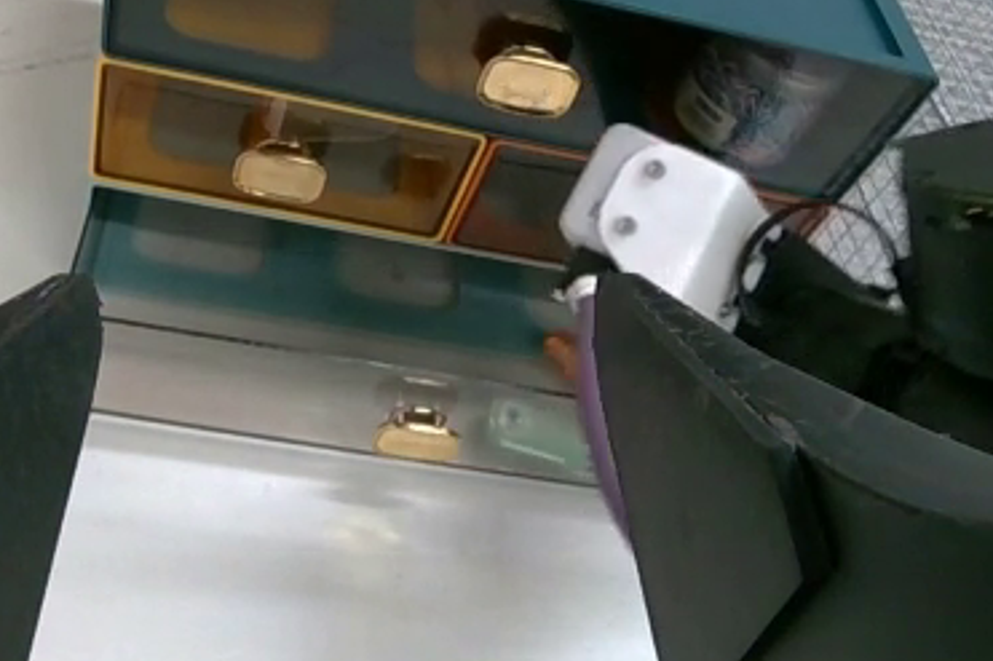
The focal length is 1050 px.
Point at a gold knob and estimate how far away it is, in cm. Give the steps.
Location: (416, 432)
Edges: (376, 433), (456, 433)
Span in the image = 456 - 376 = 80 px
Real span ≈ 3.5 cm
Depth = focal length × real span / span in the image = 1050 × 3.5 / 80 = 45.9 cm
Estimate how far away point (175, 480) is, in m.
0.464
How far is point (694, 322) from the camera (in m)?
0.118
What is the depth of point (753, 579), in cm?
8.7
